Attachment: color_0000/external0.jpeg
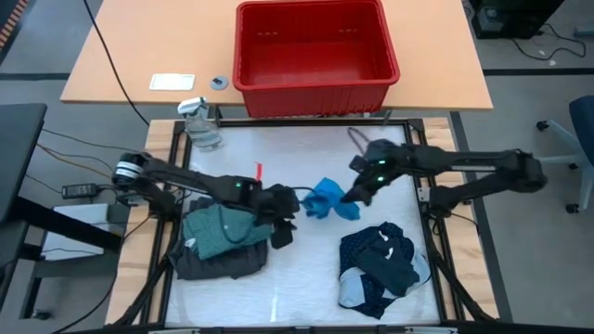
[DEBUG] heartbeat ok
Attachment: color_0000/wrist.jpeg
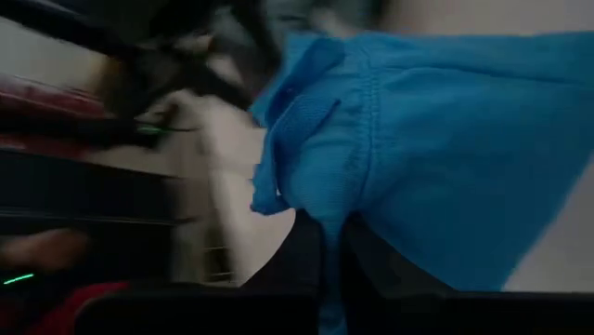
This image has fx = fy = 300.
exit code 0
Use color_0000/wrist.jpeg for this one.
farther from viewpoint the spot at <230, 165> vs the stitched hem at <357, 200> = spot at <230, 165>
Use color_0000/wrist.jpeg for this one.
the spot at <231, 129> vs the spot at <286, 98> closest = spot at <286, 98>
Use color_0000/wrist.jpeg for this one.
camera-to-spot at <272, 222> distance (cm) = 43.9
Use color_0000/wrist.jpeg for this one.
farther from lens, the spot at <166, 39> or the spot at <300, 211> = spot at <166, 39>
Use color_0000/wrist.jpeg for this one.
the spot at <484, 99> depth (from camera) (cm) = 10.2
